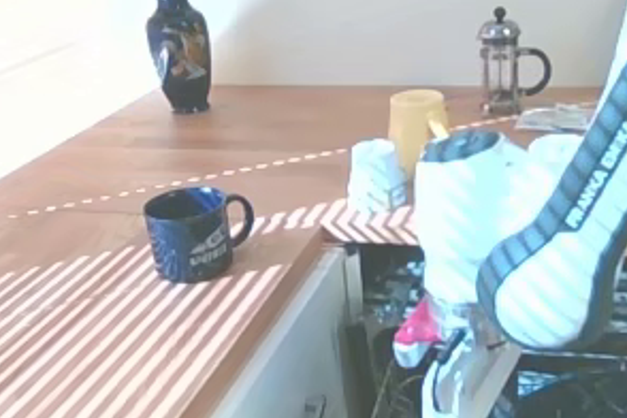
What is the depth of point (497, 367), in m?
0.788
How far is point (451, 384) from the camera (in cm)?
71.0
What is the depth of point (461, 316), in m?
0.730
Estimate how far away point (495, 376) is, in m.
0.785
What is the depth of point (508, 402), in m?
0.858
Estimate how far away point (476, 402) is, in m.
0.745
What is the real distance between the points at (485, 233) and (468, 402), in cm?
14.9
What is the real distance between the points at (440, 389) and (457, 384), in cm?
1.5
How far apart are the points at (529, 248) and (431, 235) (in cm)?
13.2
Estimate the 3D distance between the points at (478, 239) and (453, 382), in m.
0.122
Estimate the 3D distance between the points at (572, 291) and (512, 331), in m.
0.056
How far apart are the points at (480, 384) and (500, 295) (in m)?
0.173
